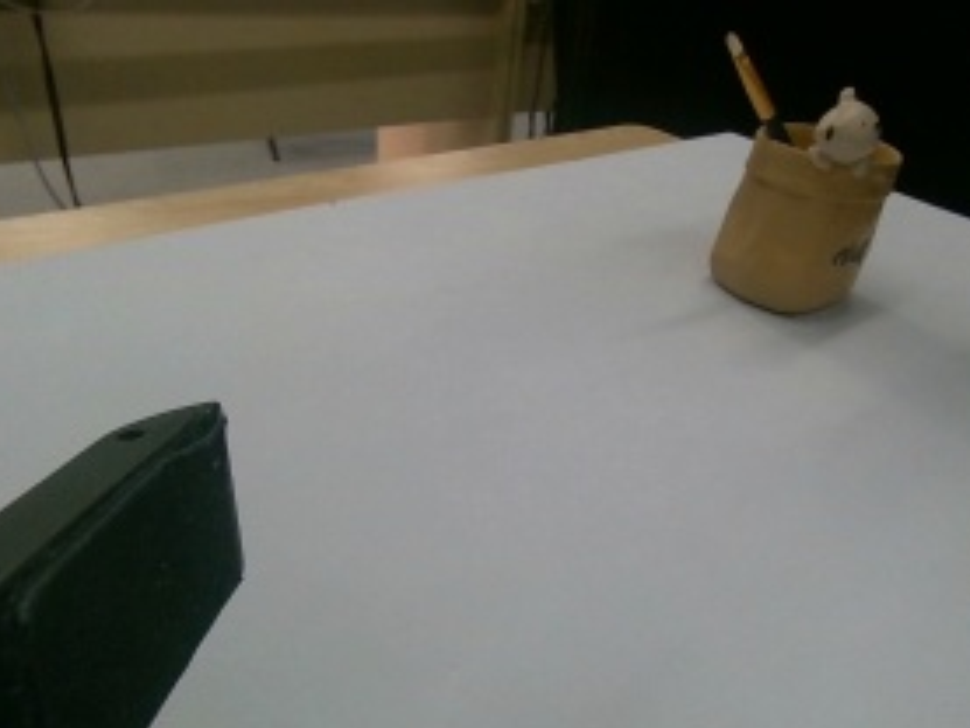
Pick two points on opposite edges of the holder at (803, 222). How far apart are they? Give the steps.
True size ≈ 6.9 cm
Edges: (737, 191), (867, 242)
Apparent size = sqrt((867 - 737)^2 + (242 - 191)^2) = 140 px
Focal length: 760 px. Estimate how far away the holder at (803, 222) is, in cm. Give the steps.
Distance = focal length * true size / apparent size = 760 * 6.9 / 140 = 37.5 cm
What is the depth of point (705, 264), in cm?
42.7
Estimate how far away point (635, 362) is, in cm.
33.2
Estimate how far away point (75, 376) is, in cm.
27.4
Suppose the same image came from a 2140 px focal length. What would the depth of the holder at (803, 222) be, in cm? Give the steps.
Distance = focal length * true size / apparent size = 2140 * 6.9 / 140 = 105.5 cm
